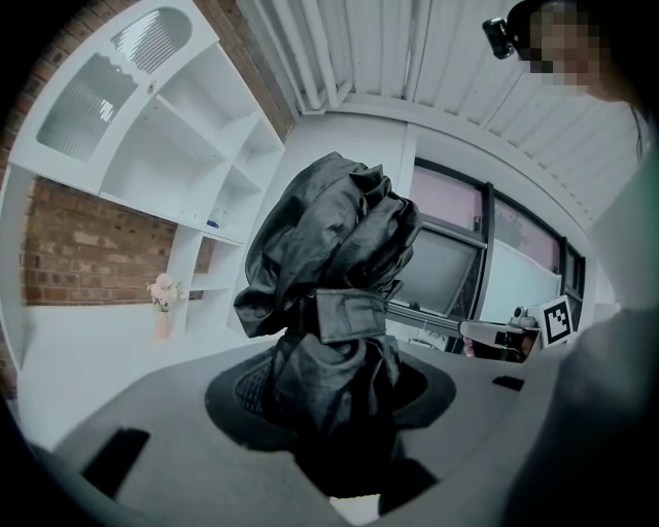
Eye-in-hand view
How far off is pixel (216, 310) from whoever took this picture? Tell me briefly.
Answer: Close to 31.1 inches.
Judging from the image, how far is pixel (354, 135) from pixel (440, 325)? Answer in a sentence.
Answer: I'd say 71.1 inches.
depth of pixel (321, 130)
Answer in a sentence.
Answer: Its depth is about 46.6 inches.
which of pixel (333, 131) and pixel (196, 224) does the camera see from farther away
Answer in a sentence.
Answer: Pixel (333, 131) is farther.
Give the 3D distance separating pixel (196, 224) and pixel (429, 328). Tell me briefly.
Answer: Just about 66.2 inches.
